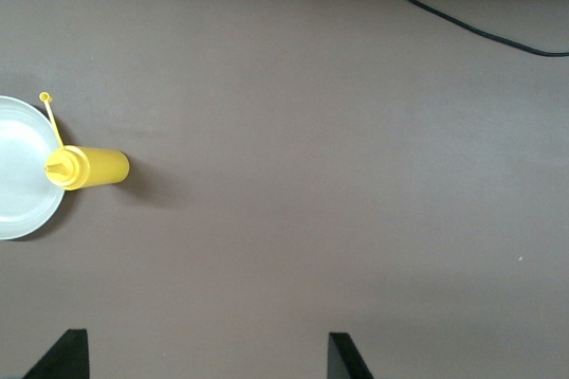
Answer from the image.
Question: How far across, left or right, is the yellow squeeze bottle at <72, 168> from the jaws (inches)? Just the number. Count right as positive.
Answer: -6.3

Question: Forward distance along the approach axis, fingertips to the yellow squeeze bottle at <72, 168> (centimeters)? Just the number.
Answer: 27.2

